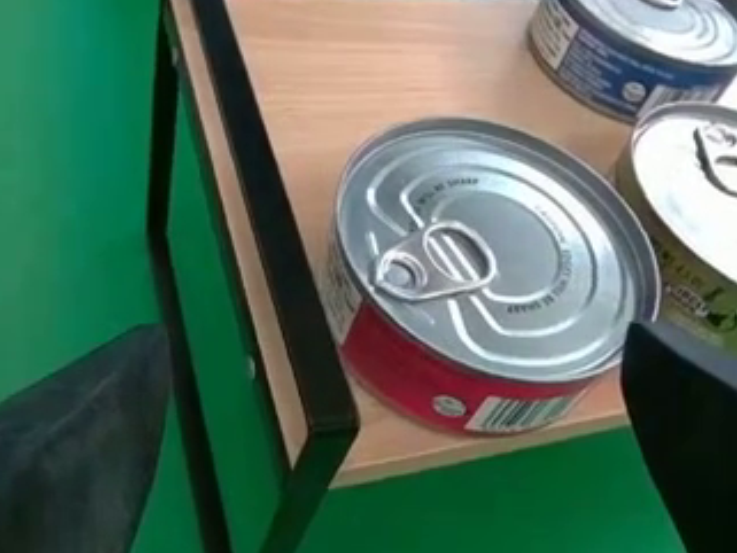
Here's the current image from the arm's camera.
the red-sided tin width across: 8.1 centimetres
